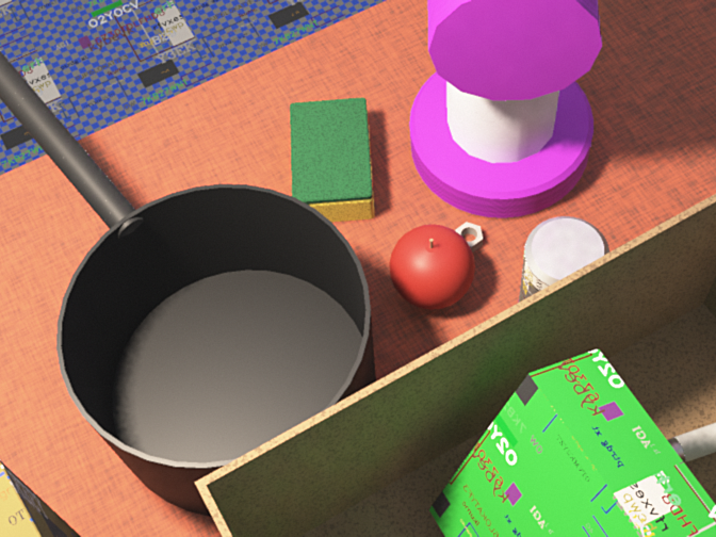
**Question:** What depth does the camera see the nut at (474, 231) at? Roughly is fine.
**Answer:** 85 centimetres

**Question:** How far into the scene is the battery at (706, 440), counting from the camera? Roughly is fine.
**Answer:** 74 centimetres

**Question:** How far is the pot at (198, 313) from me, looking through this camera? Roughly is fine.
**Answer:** 84 centimetres

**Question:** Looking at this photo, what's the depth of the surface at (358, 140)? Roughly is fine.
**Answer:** 87 centimetres

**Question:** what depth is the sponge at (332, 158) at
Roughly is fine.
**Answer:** 86 centimetres

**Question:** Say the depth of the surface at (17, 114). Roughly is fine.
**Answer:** 78 centimetres

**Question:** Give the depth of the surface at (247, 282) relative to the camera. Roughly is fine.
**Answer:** 85 centimetres

